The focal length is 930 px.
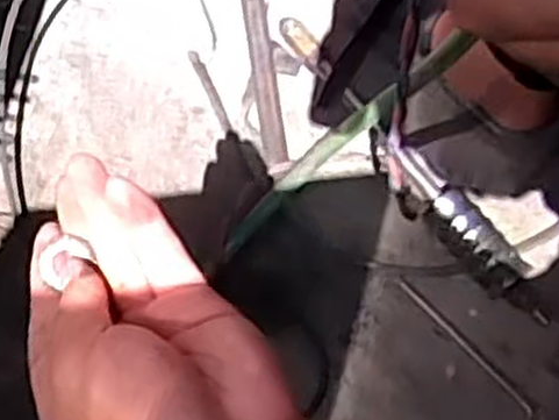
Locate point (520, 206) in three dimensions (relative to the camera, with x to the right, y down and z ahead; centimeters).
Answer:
(22.7, -0.3, 90.2)

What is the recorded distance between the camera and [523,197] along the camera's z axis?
904mm

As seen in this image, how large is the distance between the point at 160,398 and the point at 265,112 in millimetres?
648

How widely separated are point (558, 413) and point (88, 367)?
0.646m

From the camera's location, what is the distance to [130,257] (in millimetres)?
361

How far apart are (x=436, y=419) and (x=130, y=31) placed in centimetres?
48.9

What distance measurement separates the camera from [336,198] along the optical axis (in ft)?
2.984

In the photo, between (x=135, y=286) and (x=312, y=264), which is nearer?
(x=135, y=286)

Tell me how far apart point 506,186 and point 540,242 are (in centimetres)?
6.2

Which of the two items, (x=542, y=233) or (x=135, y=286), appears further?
(x=542, y=233)

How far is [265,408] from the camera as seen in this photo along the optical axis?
0.308 meters

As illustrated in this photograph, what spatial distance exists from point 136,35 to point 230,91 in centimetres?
11.7

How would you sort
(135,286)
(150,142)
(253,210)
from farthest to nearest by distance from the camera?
(150,142)
(253,210)
(135,286)

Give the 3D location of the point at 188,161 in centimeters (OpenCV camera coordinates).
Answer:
(-9.0, -4.8, 91.8)

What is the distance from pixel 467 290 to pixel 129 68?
1.319 ft

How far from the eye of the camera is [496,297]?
0.849 m

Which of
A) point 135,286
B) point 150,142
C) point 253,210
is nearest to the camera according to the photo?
point 135,286

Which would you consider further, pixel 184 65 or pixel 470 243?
pixel 184 65

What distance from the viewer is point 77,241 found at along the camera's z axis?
0.370 m

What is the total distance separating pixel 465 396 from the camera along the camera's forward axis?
0.853 meters

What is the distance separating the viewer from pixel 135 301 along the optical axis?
356 mm

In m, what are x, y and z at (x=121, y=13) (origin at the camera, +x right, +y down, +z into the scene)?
(-0.164, -0.204, 0.965)

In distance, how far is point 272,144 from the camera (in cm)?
91.4
